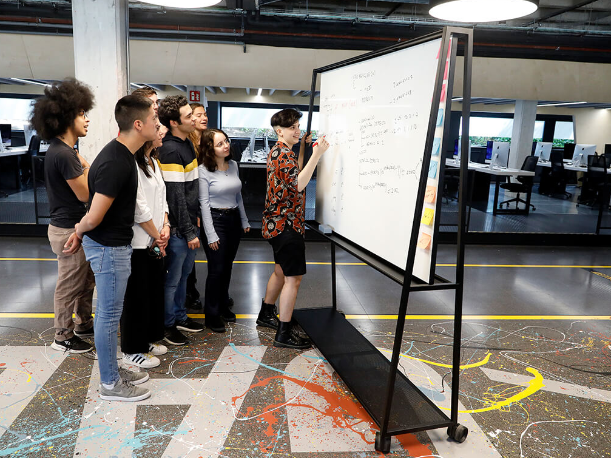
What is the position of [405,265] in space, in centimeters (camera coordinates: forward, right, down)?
(217, 47, 17)

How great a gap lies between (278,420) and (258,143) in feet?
37.8

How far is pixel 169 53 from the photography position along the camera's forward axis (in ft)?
21.7

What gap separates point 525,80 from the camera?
7.33 meters

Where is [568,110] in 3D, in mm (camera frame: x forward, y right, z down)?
(15994, 9190, -4146)

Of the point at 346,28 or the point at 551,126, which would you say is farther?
the point at 551,126

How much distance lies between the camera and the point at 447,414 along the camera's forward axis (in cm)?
251

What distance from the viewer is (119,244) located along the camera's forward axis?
226cm

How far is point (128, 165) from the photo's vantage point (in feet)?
7.19

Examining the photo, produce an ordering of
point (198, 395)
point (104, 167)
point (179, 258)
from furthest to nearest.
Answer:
point (179, 258) → point (198, 395) → point (104, 167)

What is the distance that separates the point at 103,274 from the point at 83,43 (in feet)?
7.95

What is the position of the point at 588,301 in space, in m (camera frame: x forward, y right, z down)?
(4.42, 2.72, 0.69)

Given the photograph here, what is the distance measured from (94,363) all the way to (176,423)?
0.88m

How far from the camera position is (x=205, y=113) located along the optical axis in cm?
321

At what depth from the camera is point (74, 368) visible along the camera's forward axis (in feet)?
9.10

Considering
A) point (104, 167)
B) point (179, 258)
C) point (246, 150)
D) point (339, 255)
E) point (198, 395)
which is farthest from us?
point (246, 150)

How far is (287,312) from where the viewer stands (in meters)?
3.12

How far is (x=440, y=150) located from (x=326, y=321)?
5.83 feet

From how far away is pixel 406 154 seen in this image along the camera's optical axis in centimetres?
216

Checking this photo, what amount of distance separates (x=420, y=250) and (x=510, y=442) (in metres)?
1.11

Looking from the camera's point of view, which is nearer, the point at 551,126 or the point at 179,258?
the point at 179,258

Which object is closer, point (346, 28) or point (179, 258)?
point (179, 258)

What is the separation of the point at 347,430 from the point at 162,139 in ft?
6.78
